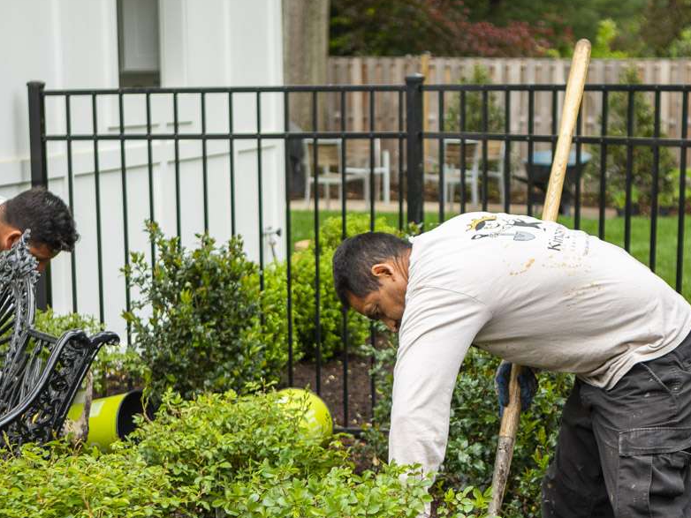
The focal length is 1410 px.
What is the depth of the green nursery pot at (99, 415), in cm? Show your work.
Opposite edges: (69, 411), (144, 411)
Actual span ≈ 34.3 cm
Apparent span = 144 − 69 = 75 px
Depth = focal length × actual span ÷ apparent span = 1410 × 34.3 ÷ 75 = 644.8 cm
